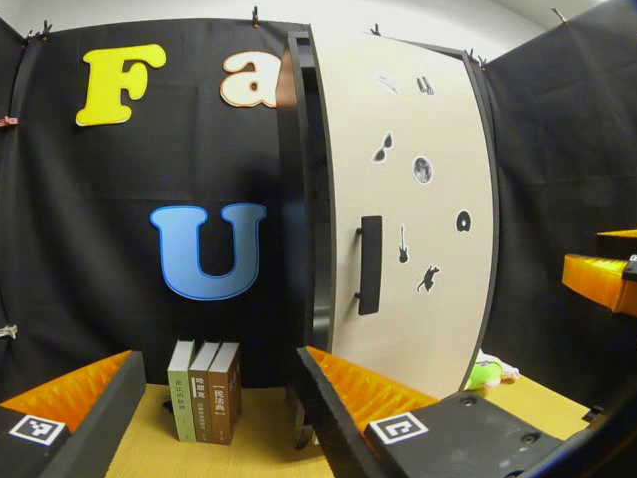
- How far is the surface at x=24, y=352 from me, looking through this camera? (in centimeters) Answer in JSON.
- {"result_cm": 58.0}
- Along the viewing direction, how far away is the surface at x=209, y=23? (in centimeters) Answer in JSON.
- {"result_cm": 77.0}
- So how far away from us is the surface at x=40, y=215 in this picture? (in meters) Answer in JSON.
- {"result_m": 0.627}
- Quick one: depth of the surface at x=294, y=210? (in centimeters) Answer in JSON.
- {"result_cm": 59.0}
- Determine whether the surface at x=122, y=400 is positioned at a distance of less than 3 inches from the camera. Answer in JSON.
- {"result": false}
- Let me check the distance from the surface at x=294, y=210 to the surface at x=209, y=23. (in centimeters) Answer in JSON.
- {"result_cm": 79.5}
